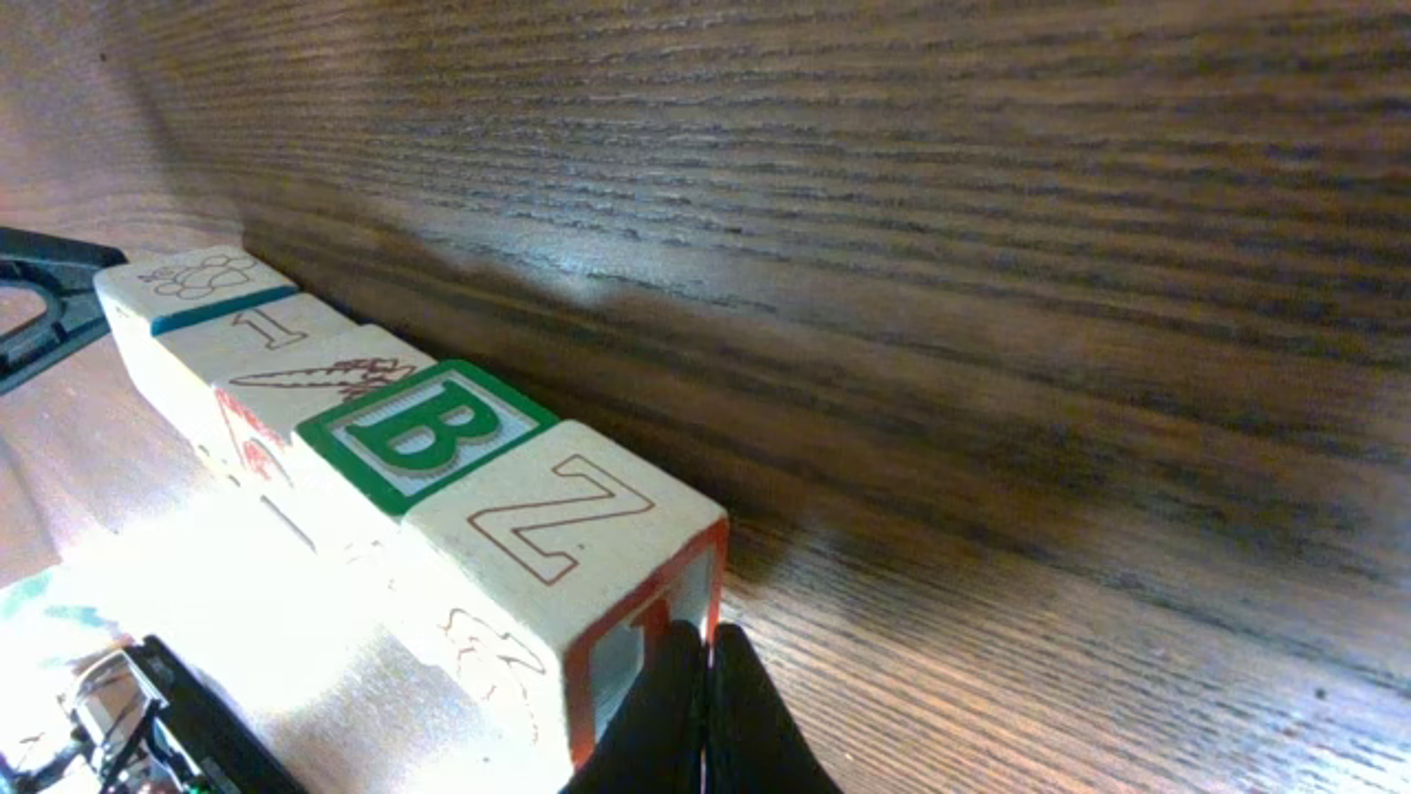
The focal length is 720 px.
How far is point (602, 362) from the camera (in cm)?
10.9
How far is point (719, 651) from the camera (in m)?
0.082
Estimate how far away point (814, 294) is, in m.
0.082
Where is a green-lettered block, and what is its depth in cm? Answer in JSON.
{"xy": [433, 426], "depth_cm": 10.8}
